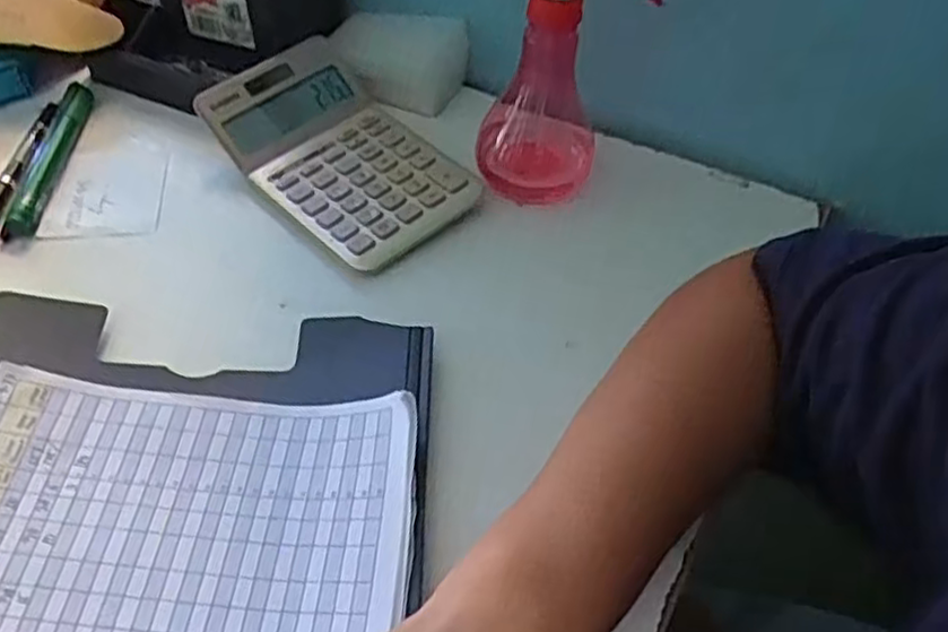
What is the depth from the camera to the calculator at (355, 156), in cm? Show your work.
Opposite edges: (242, 72), (427, 241)
Real span across the view ≈ 15.8 cm
Apparent span = √((427 - 242)² + (241 - 72)²) = 251 px
Focal length ≈ 780 px
Depth = focal length · real span / apparent span = 780 · 15.8 / 251 = 49.1 cm
